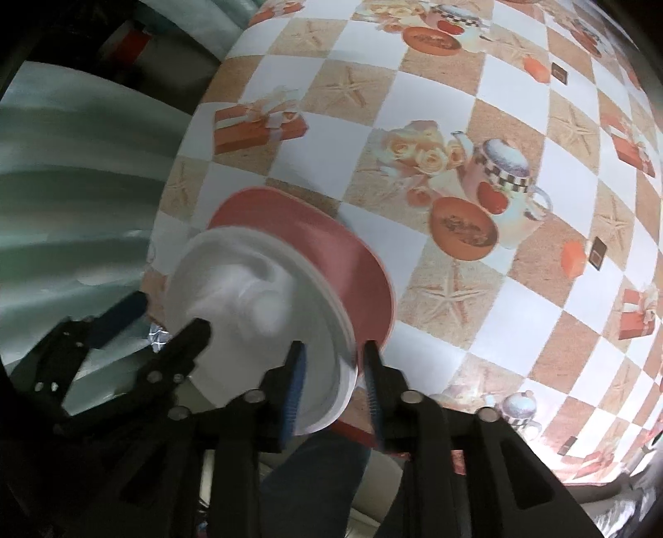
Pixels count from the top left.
Is the spot at (508, 363) further back in the scene than the spot at (160, 318)? Answer yes or no.
no
Camera distance of the pink rounded-square plate at pixel (352, 265)?
about 132 millimetres
The spot at (267, 100) is how far from the camera?
about 178 millimetres
Give me the range from the camera to the spot at (447, 107).
about 145 millimetres
Determine the distance from the spot at (508, 363) to the spot at (373, 184).
about 174 millimetres
From the camera, how far is the spot at (367, 277)?
about 131 millimetres
